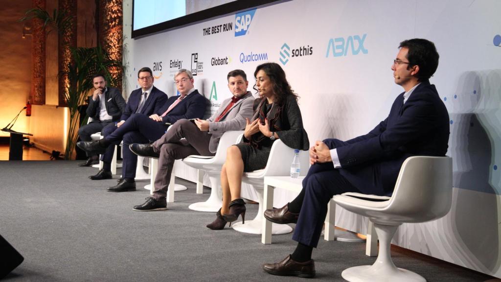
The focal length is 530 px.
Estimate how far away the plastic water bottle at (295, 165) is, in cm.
358.6
